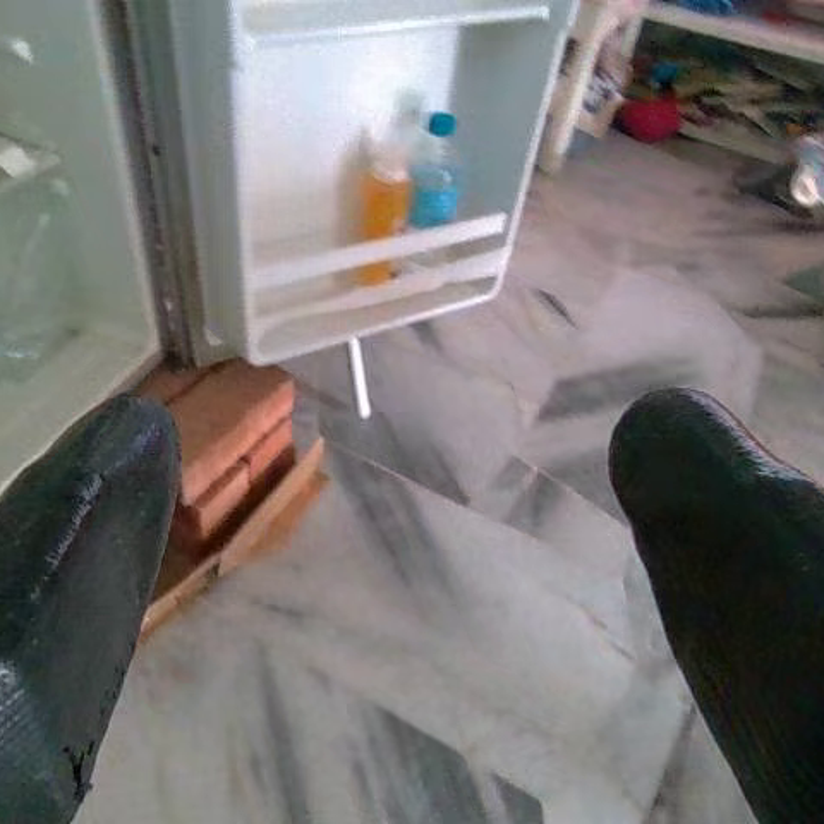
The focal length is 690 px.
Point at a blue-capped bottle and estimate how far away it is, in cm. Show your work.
Position in the image: (436, 170)
Edges: (434, 226), (438, 113)
Span in the image = √((438 - 434)² + (226 - 113)²) = 113 px
Real span ≈ 11.6 cm
Distance = focal length × real span / span in the image = 690 × 11.6 / 113 = 70.8 cm
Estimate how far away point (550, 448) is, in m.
1.071
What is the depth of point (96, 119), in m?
0.617
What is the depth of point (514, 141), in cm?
72.8
